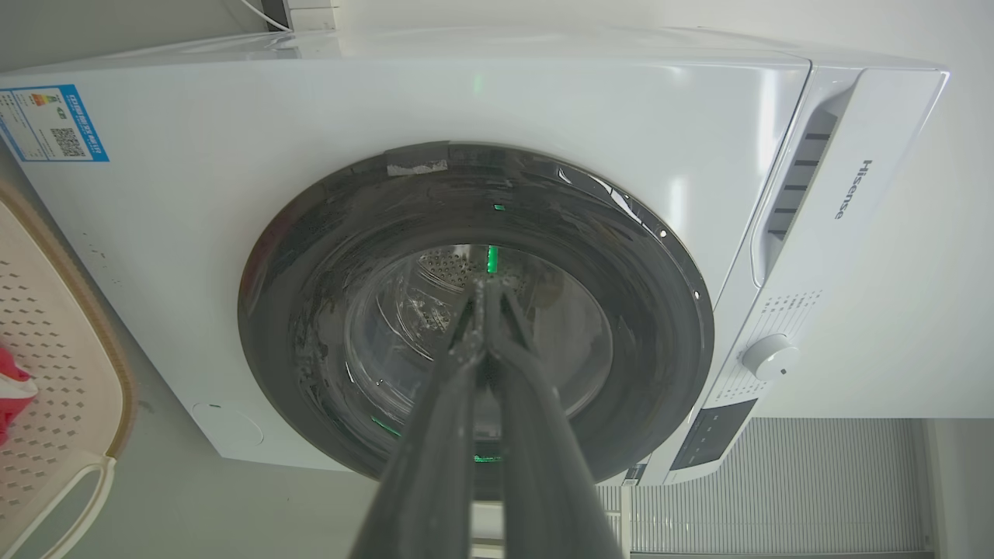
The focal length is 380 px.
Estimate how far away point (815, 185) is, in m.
0.332
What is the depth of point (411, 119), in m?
0.301
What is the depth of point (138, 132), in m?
0.327
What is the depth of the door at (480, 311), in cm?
36.8
